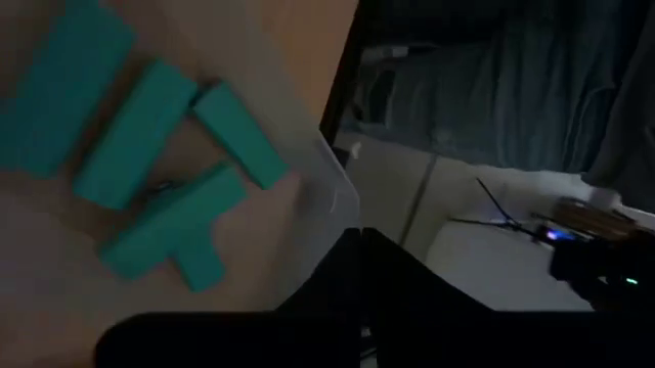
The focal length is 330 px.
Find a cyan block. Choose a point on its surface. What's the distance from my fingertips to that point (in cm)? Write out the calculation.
Where the fingertips would meet: pixel (360, 244), depth: about 11.0 cm
Cyan block: pixel (119, 163), depth: about 15.7 cm
Ahead = object depth - fingertip depth = 15.7 - 11.0 = 4.7 cm
Right of the fingertips: about -11.1 cm
Down from the fingertips: about -3.1 cm
Total distance = sqrt(ahead^2 + right^2 + down^2) = sqrt(4.7^2 + (-11.1)^2 + (-3.1)^2) = 12.4 cm
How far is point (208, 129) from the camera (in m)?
0.19
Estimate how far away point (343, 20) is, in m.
0.24
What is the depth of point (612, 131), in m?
0.35
